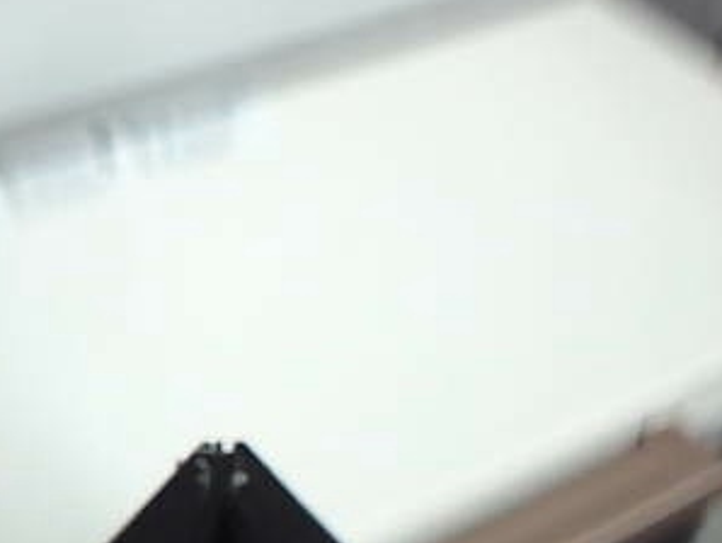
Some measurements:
<question>Between the oven seen at (x=398, y=306) and the point at (x=510, y=64), what's the distance (millimetres)?</question>
<answer>distance from the oven seen at (x=398, y=306) to the point at (x=510, y=64) is roughly 157 mm</answer>
<question>So is the oven seen at (x=398, y=306) further from the camera than 700 mm, would you say?</question>
<answer>Nope</answer>
<question>What is the depth value of the point at (x=541, y=15) (millimetres)?</question>
<answer>The point at (x=541, y=15) has a depth from the camera of 501 mm.</answer>
<question>Which object, the point at (x=665, y=86) or the point at (x=512, y=350), has more distance to the camera?</question>
<answer>From the camera's viewpoint, the farther of the point at (x=665, y=86) and the point at (x=512, y=350) is the point at (x=665, y=86).</answer>
<question>I want to know how far the point at (x=510, y=64) is from the camera. Report lengths in millimetres.</question>
<answer>The point at (x=510, y=64) lies at roughly 473 mm from the camera.</answer>
<question>What depth does the camera see the point at (x=141, y=372) at (millimetres)?</question>
<answer>The depth of the point at (x=141, y=372) is 332 mm.</answer>
